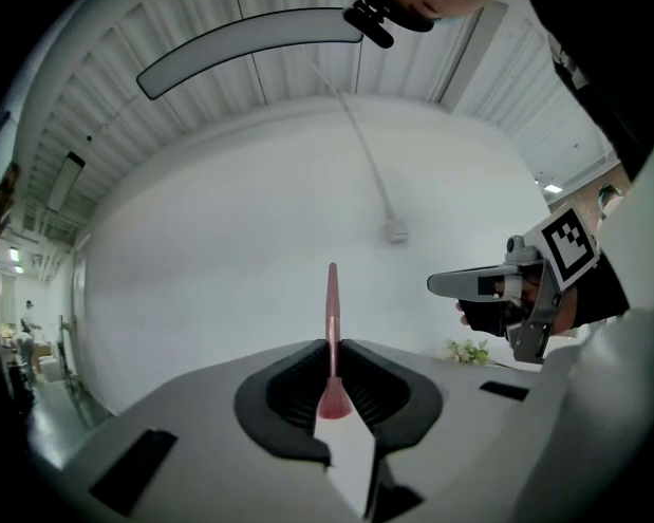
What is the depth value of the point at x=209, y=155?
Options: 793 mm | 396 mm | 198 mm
793 mm
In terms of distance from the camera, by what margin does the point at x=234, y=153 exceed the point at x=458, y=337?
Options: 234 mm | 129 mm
234 mm
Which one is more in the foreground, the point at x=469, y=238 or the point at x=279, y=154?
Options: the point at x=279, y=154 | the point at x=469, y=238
the point at x=469, y=238
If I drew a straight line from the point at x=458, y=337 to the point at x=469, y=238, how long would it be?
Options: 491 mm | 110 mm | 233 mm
491 mm
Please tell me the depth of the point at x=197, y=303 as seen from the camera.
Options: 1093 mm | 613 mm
613 mm
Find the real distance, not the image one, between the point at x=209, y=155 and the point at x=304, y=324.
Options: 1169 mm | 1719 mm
1169 mm
